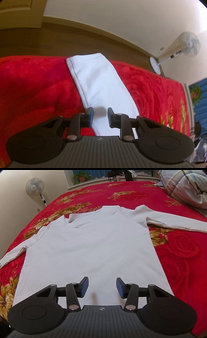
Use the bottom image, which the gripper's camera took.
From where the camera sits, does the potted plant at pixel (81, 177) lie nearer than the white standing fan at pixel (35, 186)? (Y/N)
N
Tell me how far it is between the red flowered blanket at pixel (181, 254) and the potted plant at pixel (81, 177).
246.2 centimeters
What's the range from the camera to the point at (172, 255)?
21.6 centimeters
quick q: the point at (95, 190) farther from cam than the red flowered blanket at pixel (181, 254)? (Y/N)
Y
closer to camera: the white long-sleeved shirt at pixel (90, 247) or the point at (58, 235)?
the white long-sleeved shirt at pixel (90, 247)
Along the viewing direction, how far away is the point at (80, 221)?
39.4 centimeters
